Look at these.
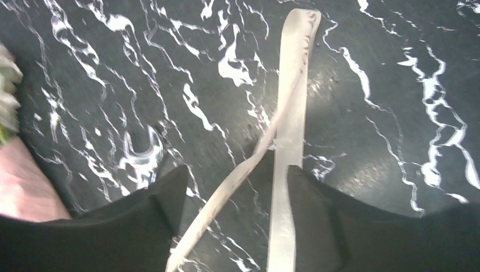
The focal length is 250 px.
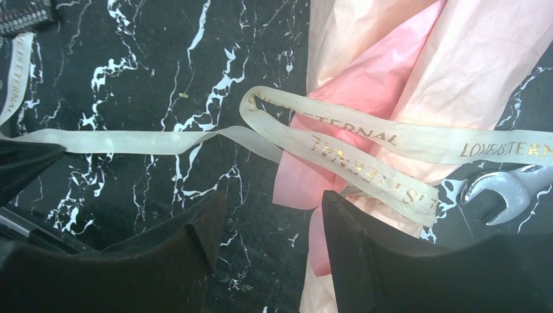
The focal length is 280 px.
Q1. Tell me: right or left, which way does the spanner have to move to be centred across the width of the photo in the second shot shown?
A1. Left

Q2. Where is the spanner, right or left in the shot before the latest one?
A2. Left

